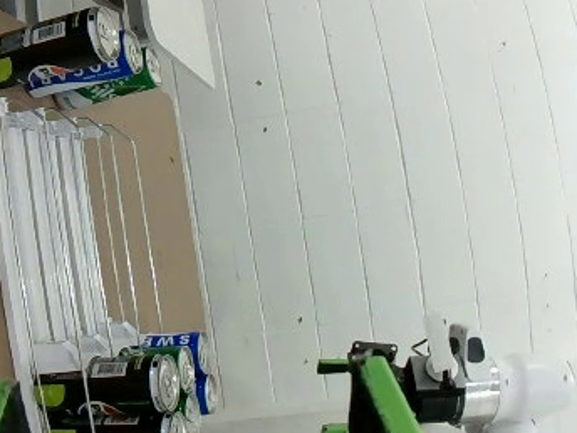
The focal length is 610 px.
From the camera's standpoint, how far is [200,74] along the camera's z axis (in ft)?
4.986

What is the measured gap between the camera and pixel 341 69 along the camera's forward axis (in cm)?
212.6

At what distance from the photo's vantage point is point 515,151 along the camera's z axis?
2057mm

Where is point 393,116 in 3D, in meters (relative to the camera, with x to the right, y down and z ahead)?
(0.374, -0.347, 2.105)

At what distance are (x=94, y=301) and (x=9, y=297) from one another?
188mm

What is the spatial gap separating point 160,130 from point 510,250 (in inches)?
56.49

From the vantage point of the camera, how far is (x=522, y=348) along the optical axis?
2.060m

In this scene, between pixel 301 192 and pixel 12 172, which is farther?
pixel 301 192

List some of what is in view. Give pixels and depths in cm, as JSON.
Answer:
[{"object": "rack", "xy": [49, 239], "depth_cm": 62.5}]

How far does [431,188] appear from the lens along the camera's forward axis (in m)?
2.091

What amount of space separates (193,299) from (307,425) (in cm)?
118.8

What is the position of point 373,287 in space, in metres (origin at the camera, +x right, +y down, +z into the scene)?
(0.300, 0.250, 2.118)

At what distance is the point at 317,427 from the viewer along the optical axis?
2149 millimetres

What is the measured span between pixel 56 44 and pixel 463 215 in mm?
1776

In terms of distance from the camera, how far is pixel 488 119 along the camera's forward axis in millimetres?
2068

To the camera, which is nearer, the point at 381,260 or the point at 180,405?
the point at 180,405

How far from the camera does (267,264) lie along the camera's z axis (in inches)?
84.81

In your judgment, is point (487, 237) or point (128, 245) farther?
point (487, 237)
